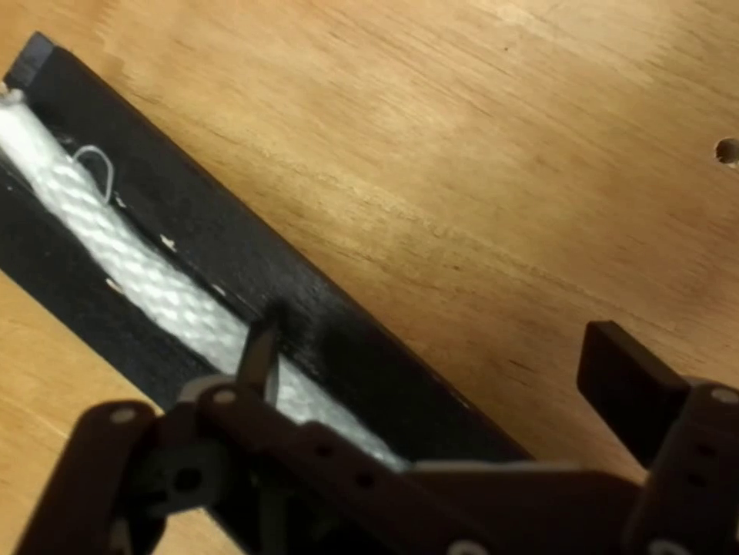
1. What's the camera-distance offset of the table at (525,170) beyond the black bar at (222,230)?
~5.5cm
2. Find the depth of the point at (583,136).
~22.3cm
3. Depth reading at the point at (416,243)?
~22.8cm
